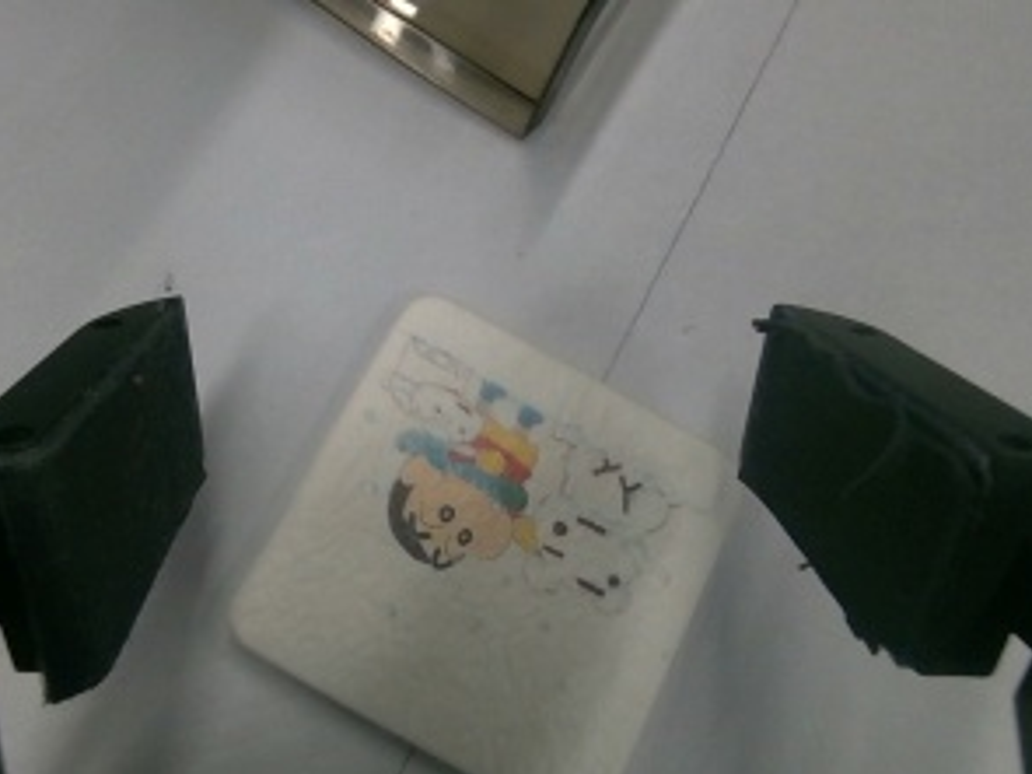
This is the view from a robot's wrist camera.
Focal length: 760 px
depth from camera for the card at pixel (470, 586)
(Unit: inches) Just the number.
4.2

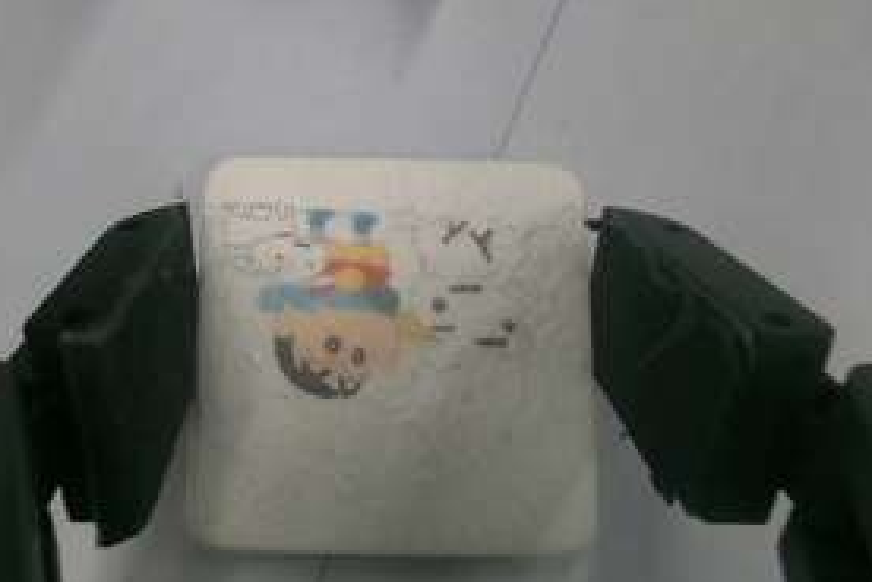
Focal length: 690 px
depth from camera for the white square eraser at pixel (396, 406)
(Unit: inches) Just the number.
3.5

